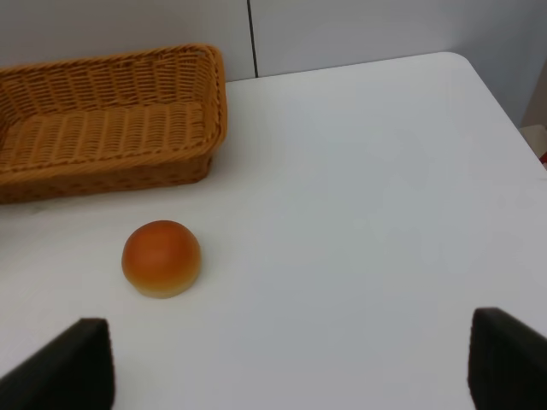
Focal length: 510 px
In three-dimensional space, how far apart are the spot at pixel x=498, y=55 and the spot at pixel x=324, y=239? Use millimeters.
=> They're about 393 mm apart.
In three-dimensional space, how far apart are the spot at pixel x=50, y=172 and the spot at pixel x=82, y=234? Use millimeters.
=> They're about 68 mm apart.
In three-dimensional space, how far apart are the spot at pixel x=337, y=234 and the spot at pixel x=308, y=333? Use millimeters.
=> They're about 106 mm apart.
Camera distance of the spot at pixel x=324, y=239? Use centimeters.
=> Depth: 47.7 cm.
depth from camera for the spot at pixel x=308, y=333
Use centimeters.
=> About 41.3 cm.
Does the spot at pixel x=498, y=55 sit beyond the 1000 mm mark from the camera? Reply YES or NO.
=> NO
